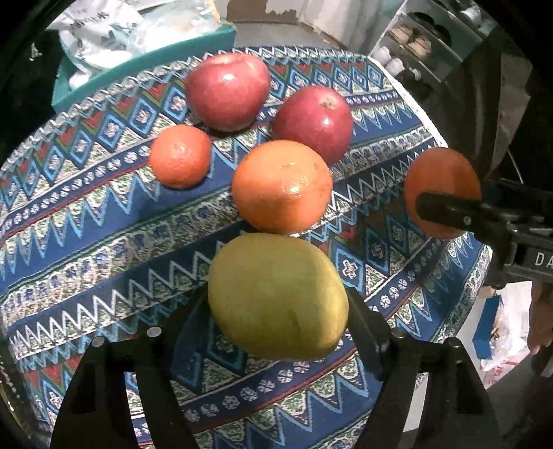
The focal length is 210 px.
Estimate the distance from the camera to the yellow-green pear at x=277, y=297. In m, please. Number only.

0.083

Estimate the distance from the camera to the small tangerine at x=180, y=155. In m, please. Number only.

0.120

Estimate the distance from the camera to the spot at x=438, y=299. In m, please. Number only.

0.161

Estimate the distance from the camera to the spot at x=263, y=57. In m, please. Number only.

0.192

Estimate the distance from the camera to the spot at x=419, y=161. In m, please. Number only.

0.114

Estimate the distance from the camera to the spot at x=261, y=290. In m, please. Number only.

0.085

